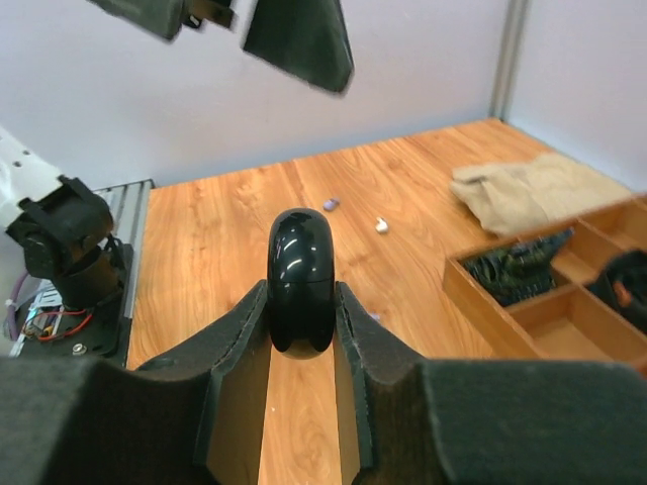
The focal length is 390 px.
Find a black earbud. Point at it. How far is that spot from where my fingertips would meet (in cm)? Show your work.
Where the fingertips would meet: at (303, 291), depth: about 14.9 cm
Black earbud: at (299, 252), depth: about 11.2 cm
Forward = object depth - fingertip depth = 11.2 - 14.9 = -3.7 cm
Right of the fingertips: about 0.1 cm
Down from the fingertips: about -1.6 cm
Total distance = sqrt(forward^2 + right^2 + down^2) = sqrt((-3.7)^2 + 0.1^2 + (-1.6)^2) = 4.0 cm
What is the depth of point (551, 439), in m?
0.03
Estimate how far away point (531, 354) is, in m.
0.33
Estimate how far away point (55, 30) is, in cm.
56.9
